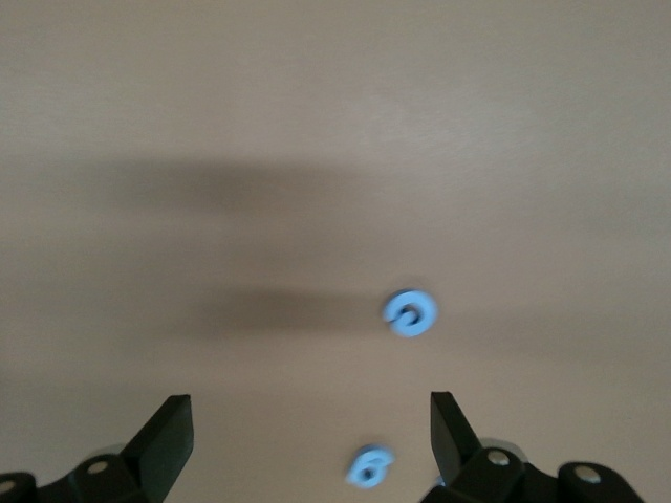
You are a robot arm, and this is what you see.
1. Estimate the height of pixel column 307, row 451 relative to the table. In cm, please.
~0.0 centimetres
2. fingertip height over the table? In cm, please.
~11.6 centimetres
